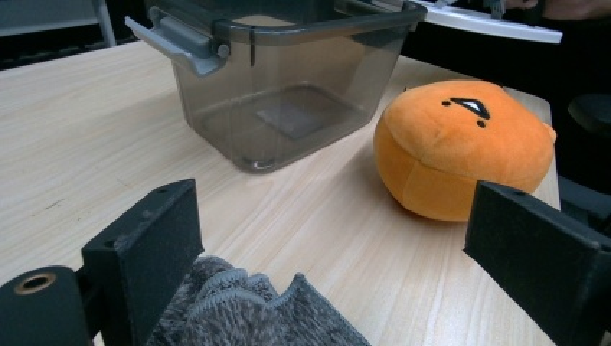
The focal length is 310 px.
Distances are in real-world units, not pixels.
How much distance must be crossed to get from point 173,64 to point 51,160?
0.13 metres

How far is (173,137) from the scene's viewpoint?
1.012 ft

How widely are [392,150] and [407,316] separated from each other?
0.363ft

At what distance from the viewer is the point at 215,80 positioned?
0.24m

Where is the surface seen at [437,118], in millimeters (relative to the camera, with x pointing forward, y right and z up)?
(207, 87, 36)

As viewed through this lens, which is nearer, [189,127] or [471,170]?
[471,170]

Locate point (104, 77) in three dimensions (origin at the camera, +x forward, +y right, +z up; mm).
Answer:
(388, -252, 120)

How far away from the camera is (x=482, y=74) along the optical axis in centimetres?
59.3

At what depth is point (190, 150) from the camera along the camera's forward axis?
0.971 ft

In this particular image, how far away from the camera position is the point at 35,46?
5.362 ft

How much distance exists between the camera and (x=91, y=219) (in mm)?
222

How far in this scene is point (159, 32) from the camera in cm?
23.1

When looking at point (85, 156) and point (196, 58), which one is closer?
point (196, 58)

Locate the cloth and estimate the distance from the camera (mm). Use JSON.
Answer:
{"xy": [245, 309], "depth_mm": 142}

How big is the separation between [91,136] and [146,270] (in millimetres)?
290

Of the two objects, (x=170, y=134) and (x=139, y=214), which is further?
(x=170, y=134)

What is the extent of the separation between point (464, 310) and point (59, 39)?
223.0 cm

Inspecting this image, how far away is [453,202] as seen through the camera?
0.22 metres
